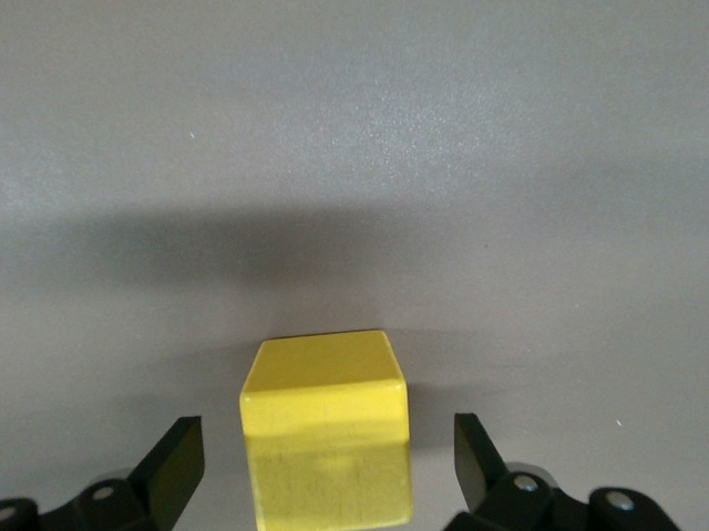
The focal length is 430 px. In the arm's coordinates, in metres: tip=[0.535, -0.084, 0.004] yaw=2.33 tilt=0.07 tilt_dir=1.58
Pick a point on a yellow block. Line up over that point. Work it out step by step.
Yellow block: pixel (324, 441)
Where the gripper would land: (329, 423)
Offset right in the picture ≈ 0.000 m
Offset up in the picture ≈ 0.016 m, ignoring height (the point only appears below the landing spot because of the viewpoint)
Picture right, in the arm's axes = (cos(yaw), sin(yaw)) = (cos(2.33), sin(2.33)) = (-0.688, 0.725)
Picture up, in the arm's axes = (-sin(yaw), cos(yaw)) = (-0.725, -0.688)
Move = offset right × picture right + offset up × picture up = 0.000 × (-0.688, 0.725) + 0.016 × (-0.725, -0.688) = (-0.012, -0.011) m
Target = tip + move = (0.535, -0.084) + (-0.012, -0.011) = (0.523, -0.095) m
Distance to move = √((-0.012)² + (-0.011)²) = 0.016 m
Lined up to begin with (within 0.02 m)? 0.016 < 0.02, so yes
